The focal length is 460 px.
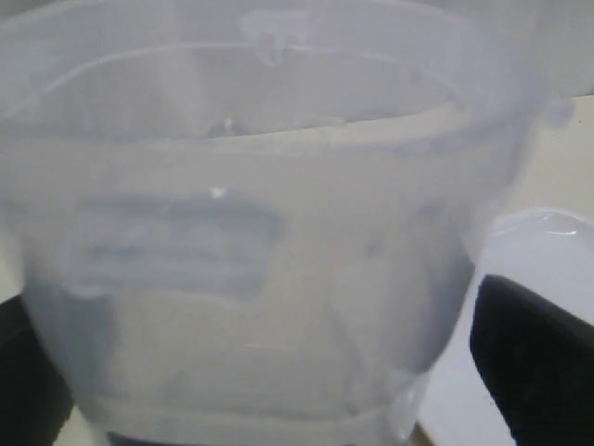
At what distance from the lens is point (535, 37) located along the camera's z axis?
0.48 m

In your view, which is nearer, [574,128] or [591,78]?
[574,128]

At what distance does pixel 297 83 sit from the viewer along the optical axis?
42.1 cm

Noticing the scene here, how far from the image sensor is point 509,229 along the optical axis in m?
0.30

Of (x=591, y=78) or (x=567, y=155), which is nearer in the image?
(x=567, y=155)

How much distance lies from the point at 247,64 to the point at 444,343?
0.29 meters

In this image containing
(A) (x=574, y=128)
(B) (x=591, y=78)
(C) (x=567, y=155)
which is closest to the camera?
(C) (x=567, y=155)

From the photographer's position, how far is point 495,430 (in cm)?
19.0

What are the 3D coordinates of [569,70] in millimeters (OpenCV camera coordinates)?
(306, -147, 515)

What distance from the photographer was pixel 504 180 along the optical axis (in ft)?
1.21

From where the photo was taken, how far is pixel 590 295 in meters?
0.26

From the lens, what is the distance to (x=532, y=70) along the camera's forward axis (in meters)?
0.50

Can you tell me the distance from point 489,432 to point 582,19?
18.33 inches

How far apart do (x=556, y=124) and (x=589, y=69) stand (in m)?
0.11

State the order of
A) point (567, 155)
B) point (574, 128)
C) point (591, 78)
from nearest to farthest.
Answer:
point (567, 155)
point (574, 128)
point (591, 78)

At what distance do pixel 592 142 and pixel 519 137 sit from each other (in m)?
0.07

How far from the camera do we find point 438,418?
192 mm

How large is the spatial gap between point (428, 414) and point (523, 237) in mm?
157

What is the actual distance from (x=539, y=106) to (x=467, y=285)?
13.23 inches

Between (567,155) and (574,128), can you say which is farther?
(574,128)

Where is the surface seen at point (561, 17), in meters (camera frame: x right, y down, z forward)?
(0.274, -0.190, 0.473)

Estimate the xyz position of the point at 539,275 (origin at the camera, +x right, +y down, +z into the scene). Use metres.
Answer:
(0.144, 0.043, 0.272)

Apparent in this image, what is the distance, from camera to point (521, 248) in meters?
0.29
